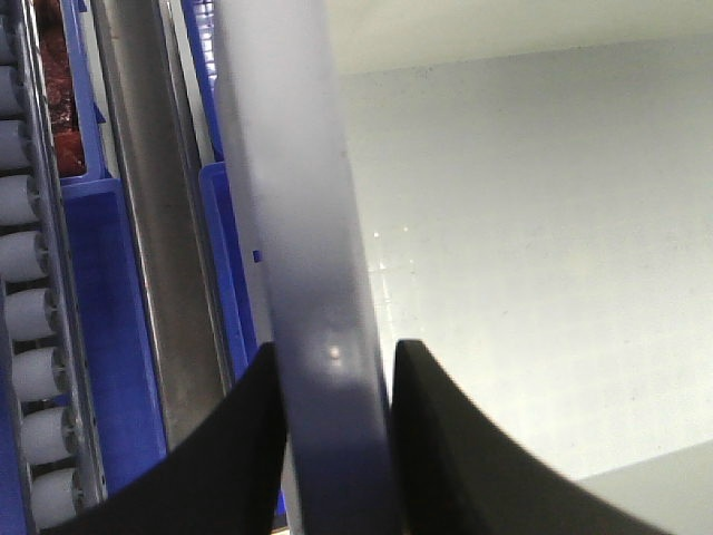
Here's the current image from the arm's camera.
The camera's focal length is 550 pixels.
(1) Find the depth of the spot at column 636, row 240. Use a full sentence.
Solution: The spot at column 636, row 240 appears at a camera distance of 32.0 centimetres.
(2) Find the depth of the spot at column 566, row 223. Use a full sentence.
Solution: The spot at column 566, row 223 appears at a camera distance of 31.1 centimetres.
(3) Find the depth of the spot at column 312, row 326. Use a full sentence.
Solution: The spot at column 312, row 326 appears at a camera distance of 8.5 centimetres.
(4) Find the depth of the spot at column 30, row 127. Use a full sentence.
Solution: The spot at column 30, row 127 appears at a camera distance of 35.0 centimetres.
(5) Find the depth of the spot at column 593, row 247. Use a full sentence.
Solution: The spot at column 593, row 247 appears at a camera distance of 31.3 centimetres.
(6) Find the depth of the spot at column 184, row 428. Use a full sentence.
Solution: The spot at column 184, row 428 appears at a camera distance of 29.6 centimetres.
